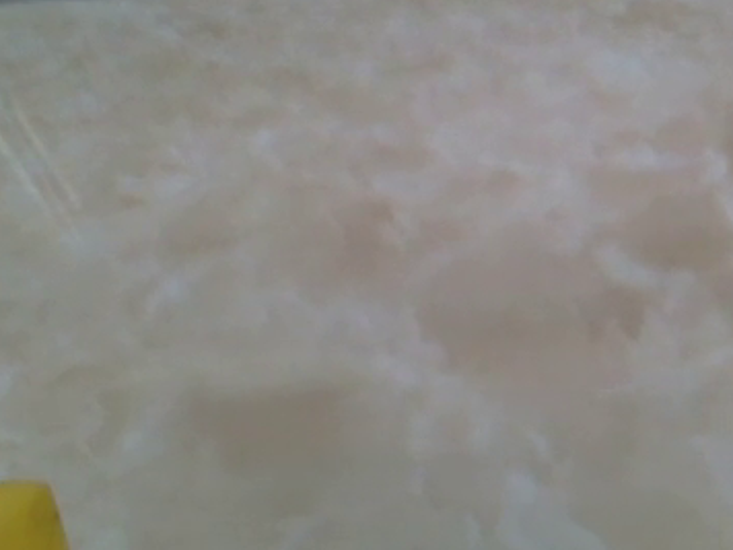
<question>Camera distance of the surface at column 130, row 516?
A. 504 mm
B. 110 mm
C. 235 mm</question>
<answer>C</answer>
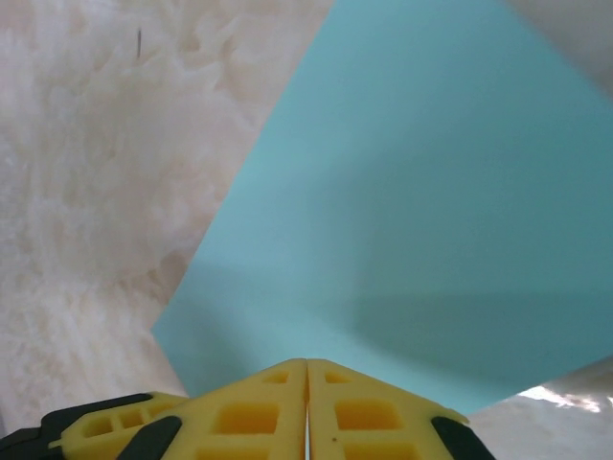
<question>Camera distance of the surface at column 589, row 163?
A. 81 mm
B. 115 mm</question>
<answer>A</answer>
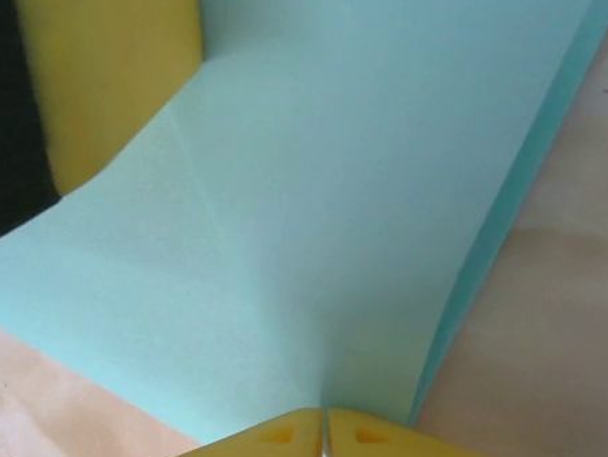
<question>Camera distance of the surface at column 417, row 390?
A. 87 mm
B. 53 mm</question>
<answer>A</answer>
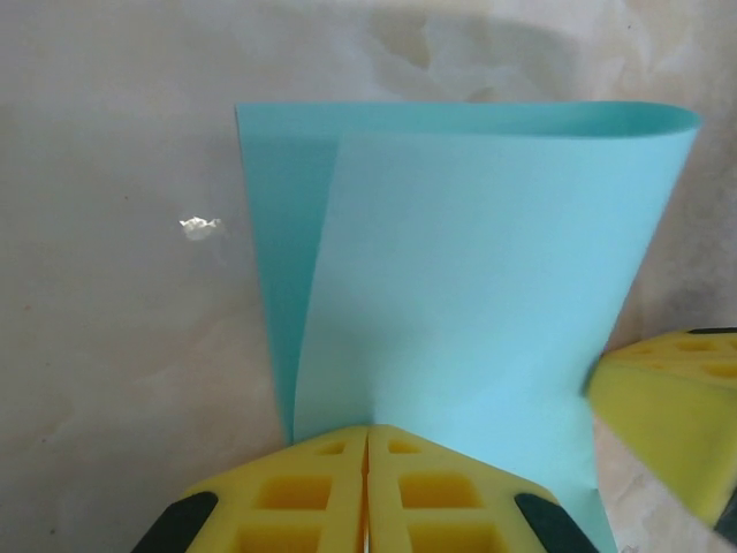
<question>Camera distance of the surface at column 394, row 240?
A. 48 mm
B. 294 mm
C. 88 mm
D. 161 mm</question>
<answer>C</answer>
